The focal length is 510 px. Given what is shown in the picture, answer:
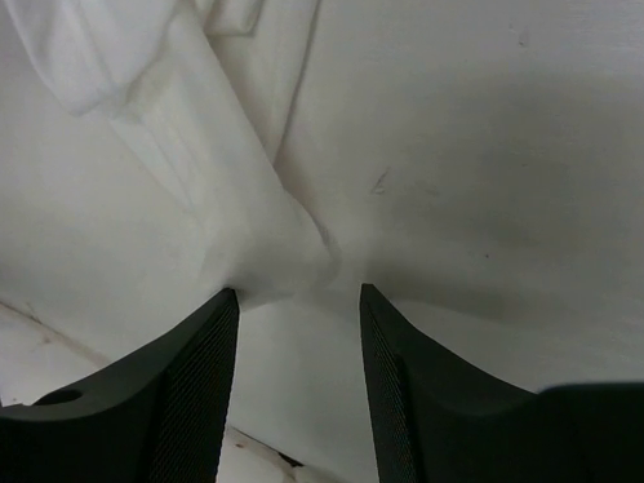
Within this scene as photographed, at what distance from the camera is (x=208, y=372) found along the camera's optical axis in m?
0.106

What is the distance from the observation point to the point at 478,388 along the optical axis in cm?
7.6

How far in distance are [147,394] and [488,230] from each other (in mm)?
89

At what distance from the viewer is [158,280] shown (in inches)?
8.52

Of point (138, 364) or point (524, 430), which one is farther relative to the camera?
point (138, 364)

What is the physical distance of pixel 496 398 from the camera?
0.231 ft

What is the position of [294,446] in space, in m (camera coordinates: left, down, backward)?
(0.011, 0.080, -0.199)

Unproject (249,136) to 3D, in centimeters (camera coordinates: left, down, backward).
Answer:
(2.1, -3.0, -14.6)

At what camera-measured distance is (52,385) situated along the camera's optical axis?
298mm

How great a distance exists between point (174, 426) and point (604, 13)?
11.1 cm

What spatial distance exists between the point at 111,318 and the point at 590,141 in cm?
22.2

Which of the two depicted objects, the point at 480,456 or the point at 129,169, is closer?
the point at 480,456

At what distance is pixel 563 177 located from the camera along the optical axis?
0.114m

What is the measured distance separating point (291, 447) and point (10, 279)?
21.4 centimetres

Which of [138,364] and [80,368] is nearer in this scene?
[138,364]

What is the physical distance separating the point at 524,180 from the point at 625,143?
22mm

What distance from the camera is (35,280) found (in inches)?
11.25

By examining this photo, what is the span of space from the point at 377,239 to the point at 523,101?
0.054 metres

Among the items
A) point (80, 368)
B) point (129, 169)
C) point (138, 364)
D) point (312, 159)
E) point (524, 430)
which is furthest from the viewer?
point (80, 368)

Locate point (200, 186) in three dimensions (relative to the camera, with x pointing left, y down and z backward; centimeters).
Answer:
(3.7, -1.7, -15.5)

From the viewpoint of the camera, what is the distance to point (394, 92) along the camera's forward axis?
130mm

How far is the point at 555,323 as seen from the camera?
0.413ft

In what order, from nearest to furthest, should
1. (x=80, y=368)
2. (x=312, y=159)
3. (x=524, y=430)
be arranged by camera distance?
(x=524, y=430), (x=312, y=159), (x=80, y=368)
